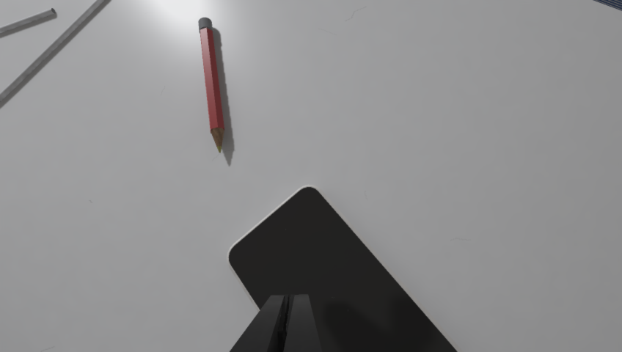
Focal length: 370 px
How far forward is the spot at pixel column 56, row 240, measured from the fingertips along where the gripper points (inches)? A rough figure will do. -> Approx. 4in
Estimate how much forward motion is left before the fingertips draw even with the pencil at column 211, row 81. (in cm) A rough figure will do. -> Approx. 12cm
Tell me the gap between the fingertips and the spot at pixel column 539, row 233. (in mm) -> Approx. 129mm
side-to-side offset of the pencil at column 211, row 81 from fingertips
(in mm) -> 61mm to the left
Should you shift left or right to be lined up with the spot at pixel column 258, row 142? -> Left
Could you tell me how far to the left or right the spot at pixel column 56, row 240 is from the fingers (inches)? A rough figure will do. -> 7in to the left
